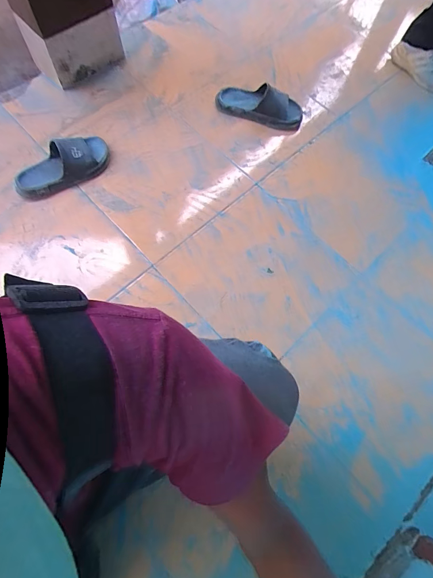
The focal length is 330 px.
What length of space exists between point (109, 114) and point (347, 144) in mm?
806

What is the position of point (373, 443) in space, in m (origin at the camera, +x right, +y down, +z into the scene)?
(0.359, 0.353, 0.758)

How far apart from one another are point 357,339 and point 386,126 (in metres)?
0.788

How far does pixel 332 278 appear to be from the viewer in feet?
2.996

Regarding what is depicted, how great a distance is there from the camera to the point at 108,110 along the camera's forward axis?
1.102 meters

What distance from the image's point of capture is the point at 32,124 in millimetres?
1091

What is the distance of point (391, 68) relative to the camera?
1.233m

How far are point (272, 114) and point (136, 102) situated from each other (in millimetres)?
475

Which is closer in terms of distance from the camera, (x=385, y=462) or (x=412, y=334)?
(x=385, y=462)

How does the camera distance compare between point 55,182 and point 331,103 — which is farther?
point 331,103

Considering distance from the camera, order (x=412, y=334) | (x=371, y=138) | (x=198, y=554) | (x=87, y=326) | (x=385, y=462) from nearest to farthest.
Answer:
(x=87, y=326) < (x=198, y=554) < (x=385, y=462) < (x=412, y=334) < (x=371, y=138)

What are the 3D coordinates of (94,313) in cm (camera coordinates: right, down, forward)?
(-8.6, 1.7, 23.1)

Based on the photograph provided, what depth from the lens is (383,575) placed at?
2.086 ft

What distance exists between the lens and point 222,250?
3.033 ft

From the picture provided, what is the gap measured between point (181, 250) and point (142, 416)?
0.729 m

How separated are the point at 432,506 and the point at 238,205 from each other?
2.827ft

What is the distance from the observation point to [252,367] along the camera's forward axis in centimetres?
37.4

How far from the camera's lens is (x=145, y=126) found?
1.102 meters

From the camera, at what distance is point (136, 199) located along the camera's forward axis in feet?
3.237

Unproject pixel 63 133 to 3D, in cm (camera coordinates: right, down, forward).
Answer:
(-50.9, -51.8, 108.7)

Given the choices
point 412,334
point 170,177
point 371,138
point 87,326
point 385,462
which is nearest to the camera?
point 87,326

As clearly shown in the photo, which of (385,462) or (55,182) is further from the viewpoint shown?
(55,182)

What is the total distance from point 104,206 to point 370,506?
99.4cm
